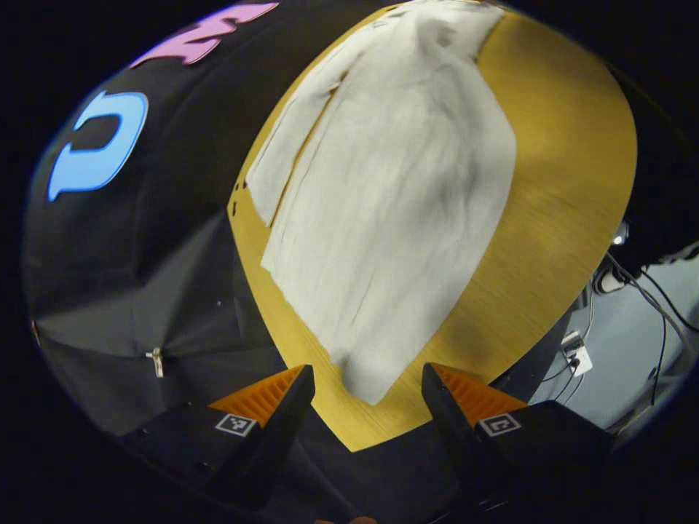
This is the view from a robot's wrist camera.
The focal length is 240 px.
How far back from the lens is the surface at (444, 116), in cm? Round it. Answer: It's about 14 cm away.
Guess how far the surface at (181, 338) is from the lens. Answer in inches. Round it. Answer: It's about 21 in away.
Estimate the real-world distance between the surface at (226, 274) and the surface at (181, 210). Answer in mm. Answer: That's roughly 274 mm.
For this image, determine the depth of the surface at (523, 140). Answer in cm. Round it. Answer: Depth: 10 cm.
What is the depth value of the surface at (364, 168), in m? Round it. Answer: Looks like 0.20 m.
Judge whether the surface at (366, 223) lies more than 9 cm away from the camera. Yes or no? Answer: Yes.
